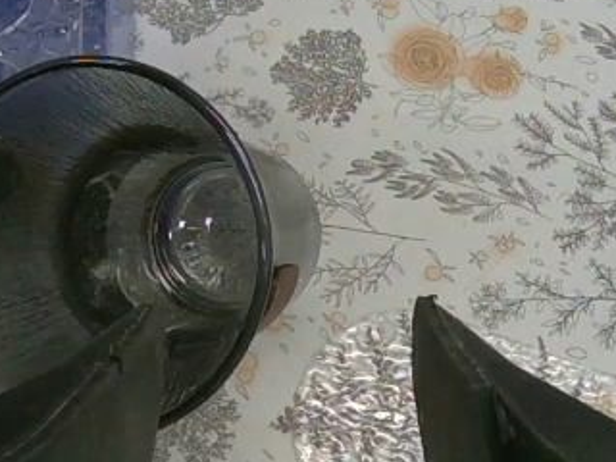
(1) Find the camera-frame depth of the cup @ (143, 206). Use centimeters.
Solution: 22.0 centimeters
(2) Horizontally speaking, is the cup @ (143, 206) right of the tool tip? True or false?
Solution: false
